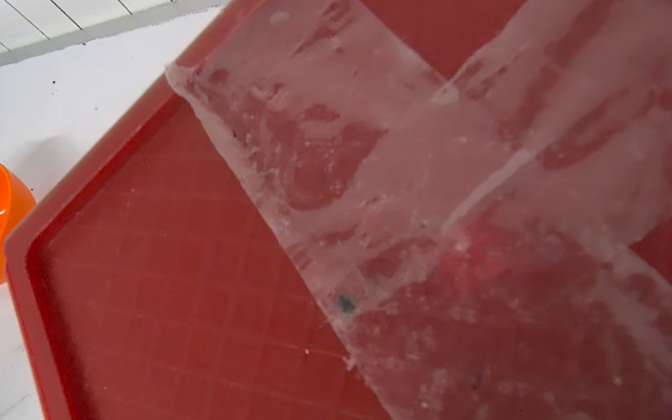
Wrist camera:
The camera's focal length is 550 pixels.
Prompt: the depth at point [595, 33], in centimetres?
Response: I'd say 11.4 cm.

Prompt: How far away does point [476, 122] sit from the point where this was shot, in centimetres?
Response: I'd say 12.0 cm.

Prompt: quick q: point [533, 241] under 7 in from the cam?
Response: yes

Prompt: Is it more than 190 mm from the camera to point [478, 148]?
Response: no

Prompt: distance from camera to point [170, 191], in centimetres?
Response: Estimated at 15.7 cm.

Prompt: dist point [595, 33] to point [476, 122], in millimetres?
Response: Roughly 25 mm in a straight line.

